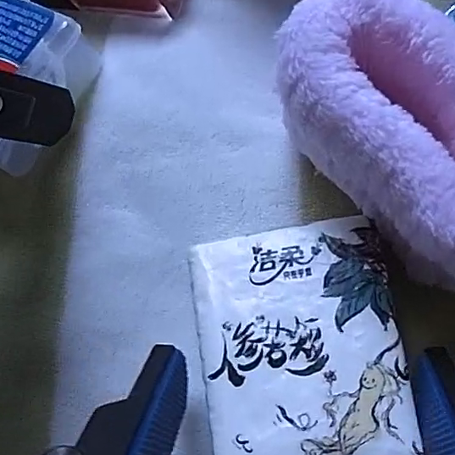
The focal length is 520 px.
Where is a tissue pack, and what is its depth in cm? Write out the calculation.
Pixel: (304, 362)
Endpoints: (203, 375), (401, 341)
Size in the image = sqrt((401 - 203)^2 + (375 - 341)^2) = 201 px
Actual size ≈ 4.2 cm
Depth = focal length * actual size / size in the image = 520 * 4.2 / 201 = 10.9 cm
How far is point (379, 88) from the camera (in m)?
0.10
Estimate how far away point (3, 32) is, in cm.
12.9
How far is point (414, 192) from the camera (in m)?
0.09
